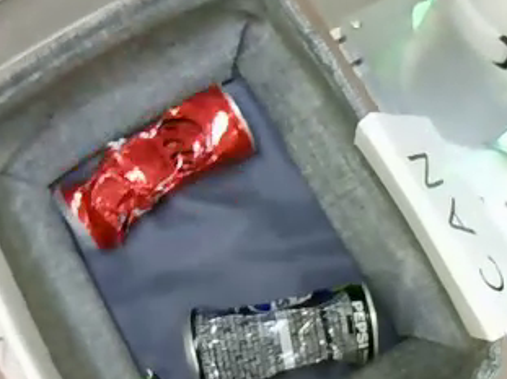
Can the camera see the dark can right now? Yes.
